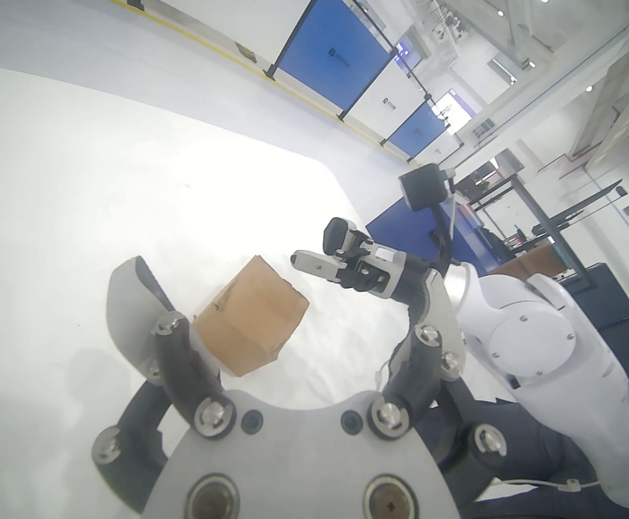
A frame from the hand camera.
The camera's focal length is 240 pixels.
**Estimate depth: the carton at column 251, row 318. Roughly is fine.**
21 cm.

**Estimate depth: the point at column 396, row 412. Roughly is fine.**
6 cm.

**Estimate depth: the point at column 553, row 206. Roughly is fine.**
470 cm.

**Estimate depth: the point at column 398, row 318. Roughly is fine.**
53 cm.

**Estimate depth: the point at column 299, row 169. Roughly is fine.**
61 cm.

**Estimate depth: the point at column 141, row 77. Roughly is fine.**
143 cm.

